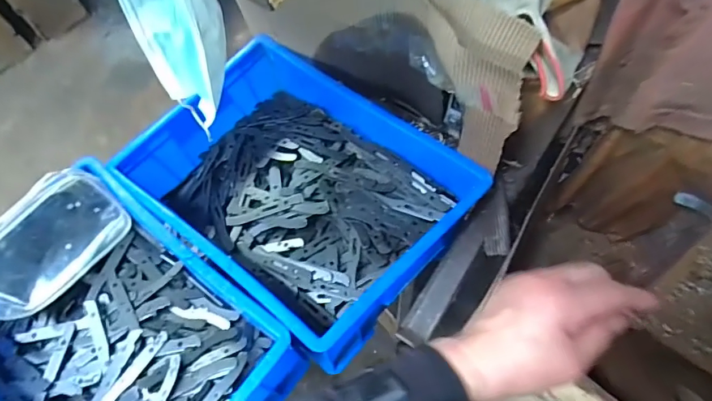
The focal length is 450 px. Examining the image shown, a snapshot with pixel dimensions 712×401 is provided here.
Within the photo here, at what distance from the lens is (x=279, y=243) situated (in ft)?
2.071

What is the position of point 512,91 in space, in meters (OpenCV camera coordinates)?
(0.157, -0.109, 0.449)

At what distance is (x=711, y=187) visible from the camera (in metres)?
0.440

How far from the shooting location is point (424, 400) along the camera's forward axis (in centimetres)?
28.3

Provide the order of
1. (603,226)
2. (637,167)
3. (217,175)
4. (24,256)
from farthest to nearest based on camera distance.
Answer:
1. (217,175)
2. (603,226)
3. (24,256)
4. (637,167)

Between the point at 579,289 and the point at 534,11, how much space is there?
10.43 inches

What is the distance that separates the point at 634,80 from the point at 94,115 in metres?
1.715

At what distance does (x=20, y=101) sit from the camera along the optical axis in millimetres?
1498

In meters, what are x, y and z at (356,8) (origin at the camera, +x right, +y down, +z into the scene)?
(0.000, -0.232, 0.540)

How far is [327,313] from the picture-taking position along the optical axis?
0.570 metres

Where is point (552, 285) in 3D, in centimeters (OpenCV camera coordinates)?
(13.4, 5.8, 30.6)

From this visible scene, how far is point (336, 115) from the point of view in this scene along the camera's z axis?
689mm

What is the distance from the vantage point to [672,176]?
1.517ft

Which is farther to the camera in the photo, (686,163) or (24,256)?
(24,256)

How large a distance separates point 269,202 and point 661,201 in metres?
0.497

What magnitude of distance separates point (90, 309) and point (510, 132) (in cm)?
56.6

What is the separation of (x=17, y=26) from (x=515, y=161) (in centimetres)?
189.3

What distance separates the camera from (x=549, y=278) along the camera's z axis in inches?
12.22

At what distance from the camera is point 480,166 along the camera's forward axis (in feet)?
1.834

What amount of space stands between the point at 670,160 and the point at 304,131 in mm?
471

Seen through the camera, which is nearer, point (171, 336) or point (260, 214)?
point (171, 336)

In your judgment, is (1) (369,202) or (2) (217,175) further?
(2) (217,175)

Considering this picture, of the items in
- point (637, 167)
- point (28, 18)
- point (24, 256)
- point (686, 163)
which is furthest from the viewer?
point (28, 18)
